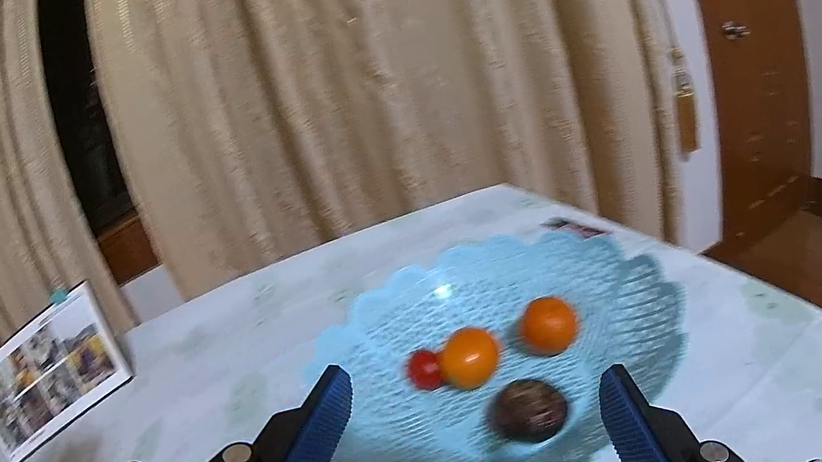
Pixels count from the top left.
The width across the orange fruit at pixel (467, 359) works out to 3.3 centimeters.
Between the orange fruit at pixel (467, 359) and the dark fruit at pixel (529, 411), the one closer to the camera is the dark fruit.
